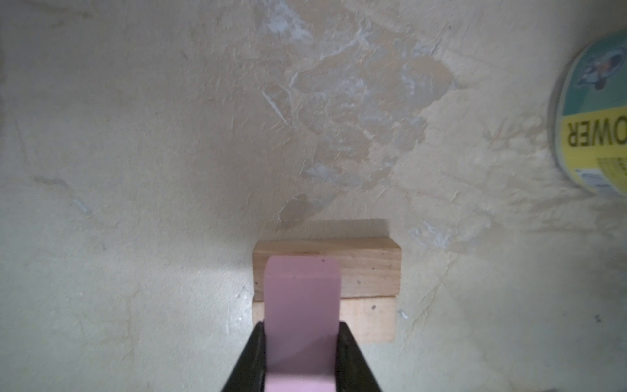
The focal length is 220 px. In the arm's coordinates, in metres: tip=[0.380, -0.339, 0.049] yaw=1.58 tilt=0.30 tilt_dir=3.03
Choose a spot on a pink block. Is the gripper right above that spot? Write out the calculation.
Pink block: at (302, 322)
Going straight down, the gripper lands at: (299, 316)
Gap right in the image ≈ 0.001 m
Gap up in the image ≈ 0.005 m (measured parallel to the ground, though from here the point appears below the landing spot)
Image right, in the arm's axes = (cos(yaw), sin(yaw)) = (cos(1.58), sin(1.58)) = (-0.009, 1.000)
Image up, in the arm's axes = (-sin(yaw), cos(yaw)) = (-1.000, -0.009)
Move = gap right × image right + gap up × image up = 0.001 × (-0.009, 1.000) + 0.005 × (-1.000, -0.009) = (-0.005, 0.001) m
New position = tip + move = (0.380, -0.339) + (-0.005, 0.001) = (0.375, -0.338) m
Distance to move = √((-0.005)² + 0.001²) = 0.005 m
Lined up (within 0.02 m)? 0.005 < 0.02, so yes
